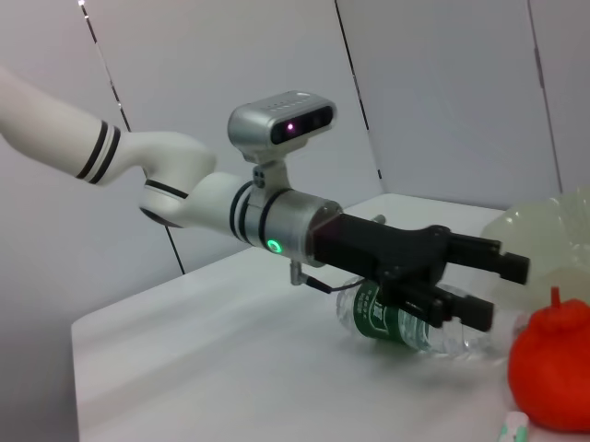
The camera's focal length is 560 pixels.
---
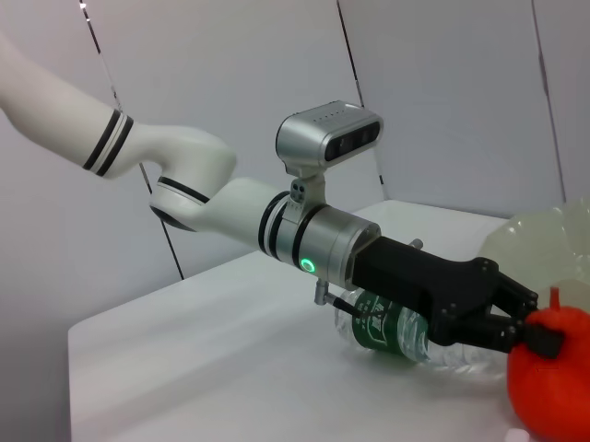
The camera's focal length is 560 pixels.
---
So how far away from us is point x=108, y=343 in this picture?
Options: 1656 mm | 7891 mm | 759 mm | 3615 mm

759 mm

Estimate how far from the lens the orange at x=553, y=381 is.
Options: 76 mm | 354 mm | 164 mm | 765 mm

354 mm

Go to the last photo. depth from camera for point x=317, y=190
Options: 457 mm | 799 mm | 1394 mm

457 mm

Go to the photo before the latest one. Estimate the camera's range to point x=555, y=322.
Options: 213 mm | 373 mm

373 mm

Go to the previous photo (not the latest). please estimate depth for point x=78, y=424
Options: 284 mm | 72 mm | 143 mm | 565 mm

565 mm

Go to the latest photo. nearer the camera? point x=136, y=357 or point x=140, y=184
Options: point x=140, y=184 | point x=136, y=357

point x=136, y=357

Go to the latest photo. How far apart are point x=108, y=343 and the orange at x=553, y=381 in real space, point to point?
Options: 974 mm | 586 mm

586 mm

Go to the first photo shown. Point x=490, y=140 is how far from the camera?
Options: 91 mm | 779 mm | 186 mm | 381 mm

779 mm

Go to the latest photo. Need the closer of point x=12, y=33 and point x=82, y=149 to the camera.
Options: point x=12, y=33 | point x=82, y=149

point x=82, y=149

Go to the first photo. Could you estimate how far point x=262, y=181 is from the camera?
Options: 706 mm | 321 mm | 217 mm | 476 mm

476 mm

